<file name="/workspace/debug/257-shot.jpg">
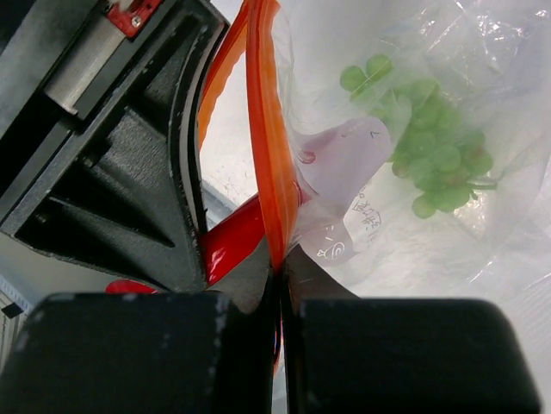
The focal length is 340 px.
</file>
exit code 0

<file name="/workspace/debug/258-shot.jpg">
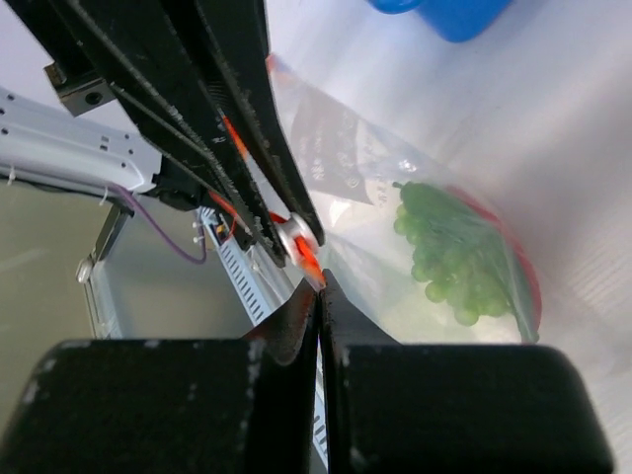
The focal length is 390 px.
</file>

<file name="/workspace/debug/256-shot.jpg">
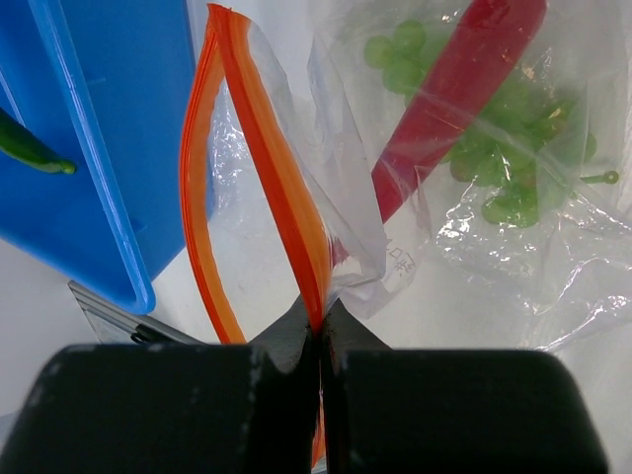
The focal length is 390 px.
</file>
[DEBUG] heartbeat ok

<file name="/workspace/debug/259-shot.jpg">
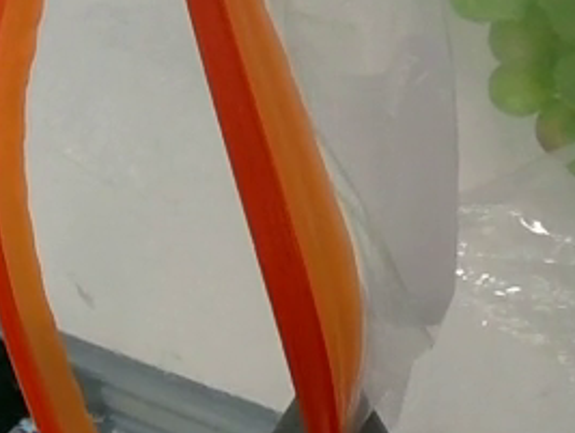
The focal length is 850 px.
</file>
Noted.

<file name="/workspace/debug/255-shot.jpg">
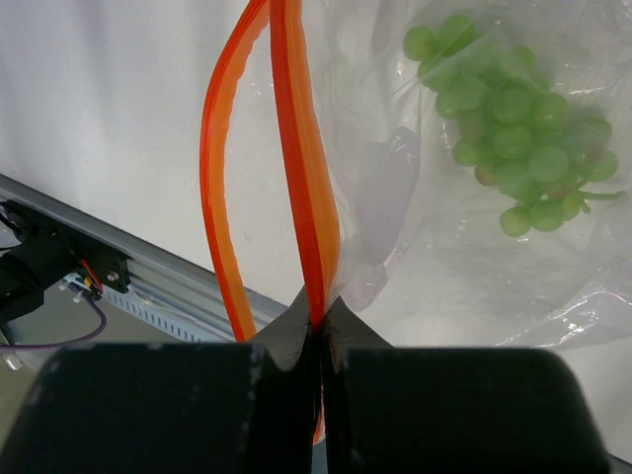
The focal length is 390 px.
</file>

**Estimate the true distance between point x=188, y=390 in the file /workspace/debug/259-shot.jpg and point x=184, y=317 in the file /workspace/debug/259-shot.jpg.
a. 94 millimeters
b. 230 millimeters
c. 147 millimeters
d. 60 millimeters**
d

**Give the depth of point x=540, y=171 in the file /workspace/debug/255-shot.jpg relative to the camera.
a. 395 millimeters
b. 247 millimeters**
b

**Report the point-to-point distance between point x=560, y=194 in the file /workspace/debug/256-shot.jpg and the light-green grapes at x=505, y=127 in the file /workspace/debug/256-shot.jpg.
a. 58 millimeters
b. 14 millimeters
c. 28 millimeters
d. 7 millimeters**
a

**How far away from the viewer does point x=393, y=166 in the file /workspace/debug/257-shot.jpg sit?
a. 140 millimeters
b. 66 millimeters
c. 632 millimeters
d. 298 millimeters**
d

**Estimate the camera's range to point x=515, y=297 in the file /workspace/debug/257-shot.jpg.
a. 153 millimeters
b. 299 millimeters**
b

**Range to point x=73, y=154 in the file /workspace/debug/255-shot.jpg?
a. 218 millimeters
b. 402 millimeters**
b

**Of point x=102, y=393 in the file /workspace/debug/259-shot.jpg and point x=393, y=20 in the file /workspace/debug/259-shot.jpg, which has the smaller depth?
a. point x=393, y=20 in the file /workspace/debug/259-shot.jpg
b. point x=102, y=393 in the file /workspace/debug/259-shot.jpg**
a

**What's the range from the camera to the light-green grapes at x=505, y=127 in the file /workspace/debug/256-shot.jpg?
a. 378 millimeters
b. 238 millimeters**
b

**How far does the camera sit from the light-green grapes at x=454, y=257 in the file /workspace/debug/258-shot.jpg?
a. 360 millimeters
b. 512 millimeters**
a

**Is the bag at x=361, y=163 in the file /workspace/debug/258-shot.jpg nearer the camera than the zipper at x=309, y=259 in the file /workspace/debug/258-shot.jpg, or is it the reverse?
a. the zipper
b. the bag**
a

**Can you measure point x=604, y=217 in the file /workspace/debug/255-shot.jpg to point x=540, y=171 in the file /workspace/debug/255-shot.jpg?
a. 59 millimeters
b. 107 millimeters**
a

